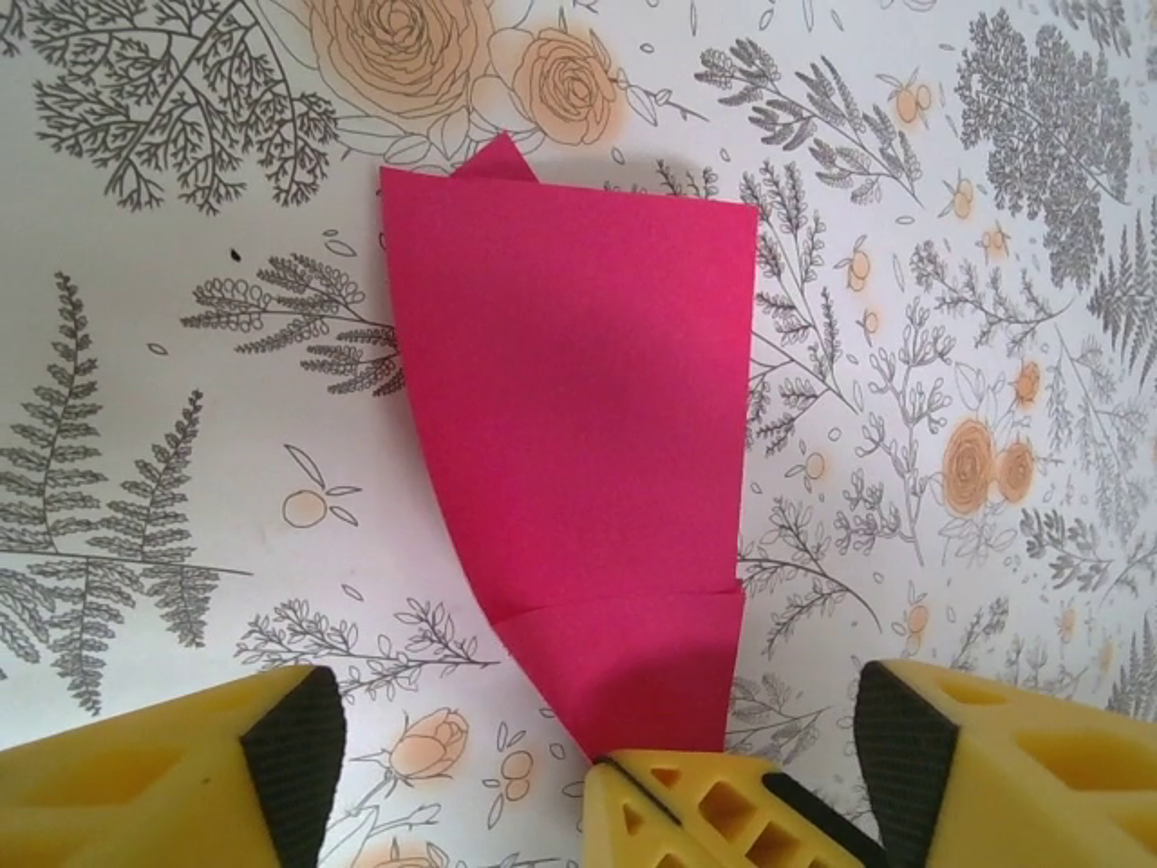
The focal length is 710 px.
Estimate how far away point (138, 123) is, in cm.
12.3
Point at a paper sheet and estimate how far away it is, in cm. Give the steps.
Pixel: (579, 416)
Opposite edges: (568, 187), (568, 731)
Apparent size = 731 - 187 = 544 px
Physical size ≈ 13.4 cm
Distance = focal length * physical size / apparent size = 710 * 13.4 / 544 = 17.5 cm
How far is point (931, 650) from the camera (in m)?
0.284
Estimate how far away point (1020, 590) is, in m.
0.322
